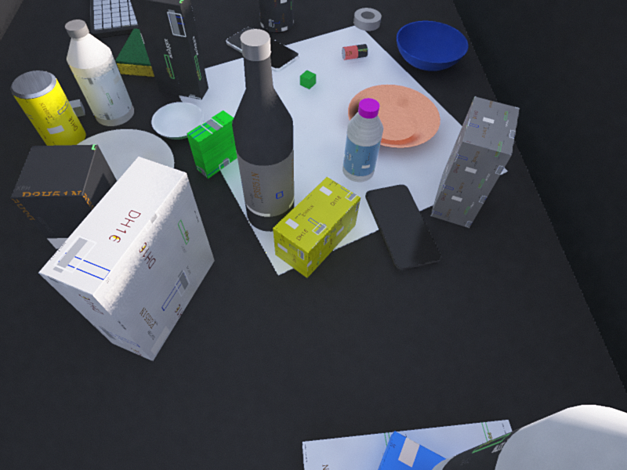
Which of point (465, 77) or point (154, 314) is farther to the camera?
point (465, 77)

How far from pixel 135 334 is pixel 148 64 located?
1.916ft

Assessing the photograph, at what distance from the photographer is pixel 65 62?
89.3 centimetres

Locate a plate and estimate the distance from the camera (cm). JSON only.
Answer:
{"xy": [400, 114], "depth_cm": 82.5}

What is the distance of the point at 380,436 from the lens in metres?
0.494

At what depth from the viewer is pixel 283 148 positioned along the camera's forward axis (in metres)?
0.538

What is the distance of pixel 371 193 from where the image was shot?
2.334ft

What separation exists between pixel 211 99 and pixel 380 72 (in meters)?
0.351

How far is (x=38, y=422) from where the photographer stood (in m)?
0.517

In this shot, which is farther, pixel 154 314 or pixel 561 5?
pixel 561 5

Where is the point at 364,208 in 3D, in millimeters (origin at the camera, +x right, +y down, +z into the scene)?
(82, -43, 705)

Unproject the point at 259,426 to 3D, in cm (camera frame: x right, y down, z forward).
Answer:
(-6.5, 23.1, 52.2)

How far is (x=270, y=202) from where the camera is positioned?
0.613 m

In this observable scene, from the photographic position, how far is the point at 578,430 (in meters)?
0.175

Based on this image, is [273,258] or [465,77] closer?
[273,258]

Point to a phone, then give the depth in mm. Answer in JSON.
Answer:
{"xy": [402, 228], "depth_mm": 675}

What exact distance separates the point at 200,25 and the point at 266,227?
0.587m

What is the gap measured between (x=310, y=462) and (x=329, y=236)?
28.2cm

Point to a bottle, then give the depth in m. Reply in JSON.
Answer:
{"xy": [363, 142], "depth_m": 0.658}

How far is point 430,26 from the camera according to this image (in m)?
0.939
